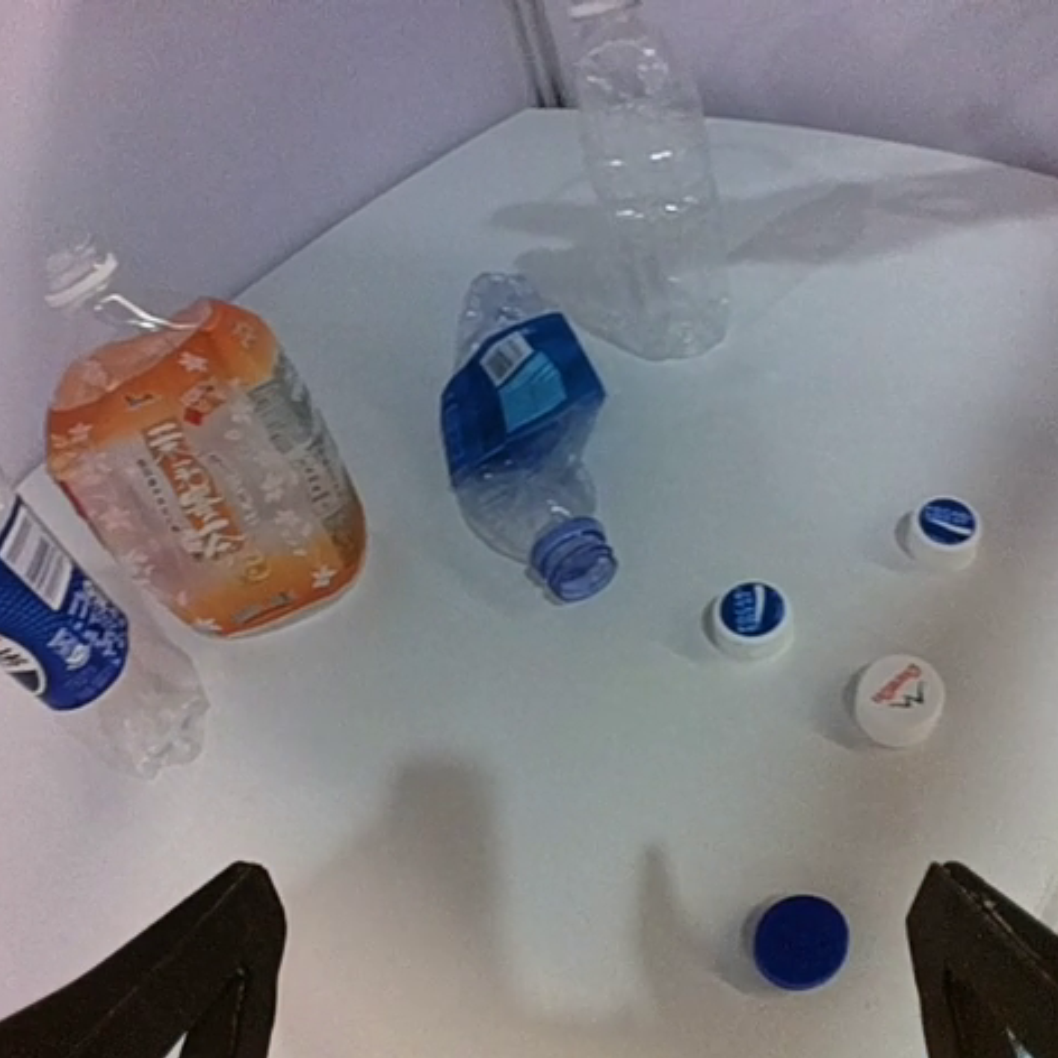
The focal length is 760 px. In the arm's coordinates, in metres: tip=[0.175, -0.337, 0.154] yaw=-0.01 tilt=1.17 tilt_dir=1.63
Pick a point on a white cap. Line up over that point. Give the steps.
White cap: at (899, 700)
Going straight down, the gripper lands at: (667, 1017)
Gap right in the image ≈ 0.086 m
Gap up in the image ≈ 0.097 m
Image right, in the arm's axes = (cos(yaw), sin(yaw)) = (cos(-0.01), sin(-0.01)) = (1.000, -0.010)
Image up, in the arm's axes = (-sin(yaw), cos(yaw)) = (0.010, 1.000)
Move = gap right × image right + gap up × image up = 0.086 × (1.000, -0.010) + 0.097 × (0.010, 1.000) = (0.087, 0.096) m
Goal = tip + move = (0.175, -0.337) + (0.087, 0.096) = (0.262, -0.241) m
Distance to move = √(0.087² + 0.096²) = 0.130 m
Already lined up (within 0.02 m)? 0.130 ≥ 0.02, so no
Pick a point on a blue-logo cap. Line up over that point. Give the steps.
Blue-logo cap: at (949, 525)
Going straight down, the gripper lands at: (667, 1017)
Gap right in the image ≈ 0.123 m
Gap up in the image ≈ 0.169 m
Image right, in the arm's axes = (cos(yaw), sin(yaw)) = (cos(-0.01), sin(-0.01)) = (1.000, -0.010)
Image up, in the arm's axes = (-sin(yaw), cos(yaw)) = (0.010, 1.000)
Move = gap right × image right + gap up × image up = 0.123 × (1.000, -0.010) + 0.169 × (0.010, 1.000) = (0.125, 0.168) m
Goal = tip + move = (0.175, -0.337) + (0.125, 0.168) = (0.300, -0.169) m
Distance to move = √(0.125² + 0.168²) = 0.209 m
Already lined up (within 0.02 m)? 0.209 ≥ 0.02, so no
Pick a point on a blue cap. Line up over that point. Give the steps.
Blue cap: at (801, 935)
Going straight down, the gripper lands at: (667, 1017)
Gap right in the image ≈ 0.043 m
Gap up in the image ≈ 0.022 m
Image right, in the arm's axes = (cos(yaw), sin(yaw)) = (cos(-0.01), sin(-0.01)) = (1.000, -0.010)
Image up, in the arm's axes = (-sin(yaw), cos(yaw)) = (0.010, 1.000)
Move = gap right × image right + gap up × image up = 0.043 × (1.000, -0.010) + 0.022 × (0.010, 1.000) = (0.043, 0.022) m
Goal = tip + move = (0.175, -0.337) + (0.043, 0.022) = (0.218, -0.315) m
Distance to move = √(0.043² + 0.022²) = 0.048 m
Already lined up (within 0.02 m)? 0.048 ≥ 0.02, so no
